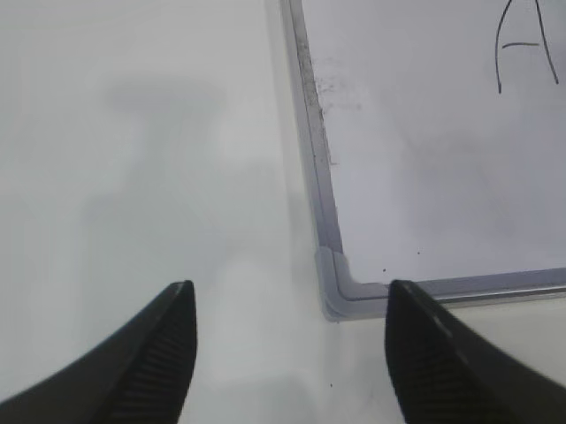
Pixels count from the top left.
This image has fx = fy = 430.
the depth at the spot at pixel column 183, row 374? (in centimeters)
11 cm.
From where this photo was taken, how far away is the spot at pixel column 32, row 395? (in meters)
0.07 m.
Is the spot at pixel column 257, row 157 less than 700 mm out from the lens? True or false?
True.
